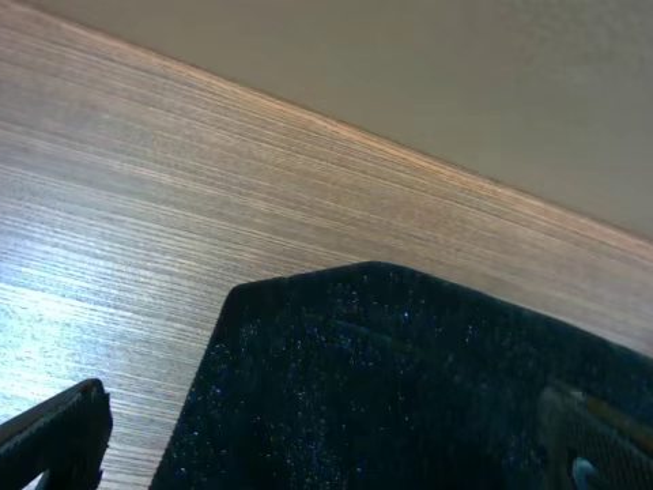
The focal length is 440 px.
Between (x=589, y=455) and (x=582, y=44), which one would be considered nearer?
(x=589, y=455)

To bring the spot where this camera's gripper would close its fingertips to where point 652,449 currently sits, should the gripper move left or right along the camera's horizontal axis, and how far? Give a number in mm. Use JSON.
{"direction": "right", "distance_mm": 49}

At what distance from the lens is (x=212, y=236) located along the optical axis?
29.3 centimetres

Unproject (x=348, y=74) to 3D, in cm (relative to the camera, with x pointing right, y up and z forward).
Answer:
(1.5, 11.8, 30.6)

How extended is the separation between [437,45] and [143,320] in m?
0.243

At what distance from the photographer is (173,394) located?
25.4 cm

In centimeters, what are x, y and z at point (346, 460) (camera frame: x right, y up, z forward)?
(1.0, -11.2, 22.7)

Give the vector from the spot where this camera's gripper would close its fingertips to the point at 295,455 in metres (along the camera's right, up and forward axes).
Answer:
(-0.015, -0.073, 0.128)

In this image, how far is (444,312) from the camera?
273 mm

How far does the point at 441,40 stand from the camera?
0.263 metres

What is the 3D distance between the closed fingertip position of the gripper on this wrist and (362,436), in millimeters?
156

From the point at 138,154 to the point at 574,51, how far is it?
0.278 meters

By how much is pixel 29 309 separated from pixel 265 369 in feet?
0.469

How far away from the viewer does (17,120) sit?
11.30 inches

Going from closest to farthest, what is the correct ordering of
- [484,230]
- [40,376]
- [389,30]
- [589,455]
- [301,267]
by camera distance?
[589,455]
[40,376]
[389,30]
[301,267]
[484,230]

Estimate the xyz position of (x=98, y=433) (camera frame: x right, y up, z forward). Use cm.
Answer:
(-4.8, -3.9, 9.1)

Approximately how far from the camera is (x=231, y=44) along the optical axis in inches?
12.08

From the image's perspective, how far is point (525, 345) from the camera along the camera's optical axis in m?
0.287

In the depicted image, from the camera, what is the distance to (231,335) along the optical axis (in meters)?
0.235

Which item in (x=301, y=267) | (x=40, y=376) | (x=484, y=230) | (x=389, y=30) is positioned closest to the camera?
(x=40, y=376)

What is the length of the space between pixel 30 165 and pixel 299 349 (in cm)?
20.9

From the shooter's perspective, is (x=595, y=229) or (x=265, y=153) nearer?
(x=265, y=153)

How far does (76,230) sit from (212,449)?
0.157 metres

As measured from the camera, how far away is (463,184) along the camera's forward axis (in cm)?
35.9

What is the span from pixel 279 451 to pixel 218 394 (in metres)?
0.042

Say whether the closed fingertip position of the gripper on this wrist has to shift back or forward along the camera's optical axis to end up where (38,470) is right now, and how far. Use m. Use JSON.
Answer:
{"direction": "back", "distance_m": 0.022}

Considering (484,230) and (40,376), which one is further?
(484,230)
